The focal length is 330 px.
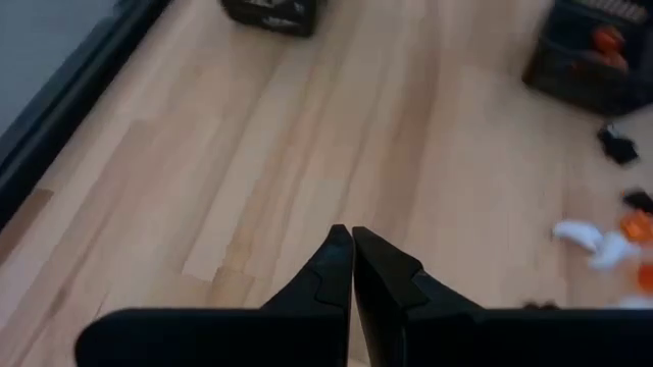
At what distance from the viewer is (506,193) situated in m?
0.252

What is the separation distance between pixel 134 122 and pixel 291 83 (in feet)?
0.443

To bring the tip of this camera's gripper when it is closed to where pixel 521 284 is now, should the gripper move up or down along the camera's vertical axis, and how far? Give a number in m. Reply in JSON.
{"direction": "down", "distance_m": 0.048}

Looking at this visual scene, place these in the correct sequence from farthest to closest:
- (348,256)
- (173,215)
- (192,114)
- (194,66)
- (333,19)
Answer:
1. (333,19)
2. (194,66)
3. (192,114)
4. (173,215)
5. (348,256)

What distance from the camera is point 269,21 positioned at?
0.995 ft

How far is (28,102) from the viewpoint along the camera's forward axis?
26.7cm

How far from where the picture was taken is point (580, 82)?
26.2 cm

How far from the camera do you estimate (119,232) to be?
0.232 metres

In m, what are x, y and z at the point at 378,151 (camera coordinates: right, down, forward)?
(0.039, -0.028, 0.265)

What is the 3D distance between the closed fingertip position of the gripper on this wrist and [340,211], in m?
0.133

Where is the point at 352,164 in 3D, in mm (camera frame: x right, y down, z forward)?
(19, -17, 260)

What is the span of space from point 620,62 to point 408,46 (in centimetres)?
19.1

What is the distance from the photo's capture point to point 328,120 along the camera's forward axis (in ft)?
0.906

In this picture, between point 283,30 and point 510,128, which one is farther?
point 283,30

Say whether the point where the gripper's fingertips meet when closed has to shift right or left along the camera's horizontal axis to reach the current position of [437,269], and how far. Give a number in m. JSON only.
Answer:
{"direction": "right", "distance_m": 0.064}

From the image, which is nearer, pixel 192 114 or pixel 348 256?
pixel 348 256

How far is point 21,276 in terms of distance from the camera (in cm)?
21.8

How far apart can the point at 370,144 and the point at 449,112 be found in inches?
3.03

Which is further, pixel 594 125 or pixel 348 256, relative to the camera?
pixel 594 125

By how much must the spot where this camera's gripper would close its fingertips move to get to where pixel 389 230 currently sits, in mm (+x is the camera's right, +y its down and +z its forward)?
(33, 13, 128)

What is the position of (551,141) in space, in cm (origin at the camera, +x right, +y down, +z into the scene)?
(18.6, -3.8, 27.3)

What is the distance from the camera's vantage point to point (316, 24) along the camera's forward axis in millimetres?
321

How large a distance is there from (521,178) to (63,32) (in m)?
0.431

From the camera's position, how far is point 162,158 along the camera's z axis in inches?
10.15

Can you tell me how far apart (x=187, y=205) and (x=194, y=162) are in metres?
0.036

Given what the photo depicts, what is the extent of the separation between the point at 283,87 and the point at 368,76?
0.253 feet

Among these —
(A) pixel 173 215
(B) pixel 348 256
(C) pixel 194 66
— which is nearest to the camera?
(B) pixel 348 256
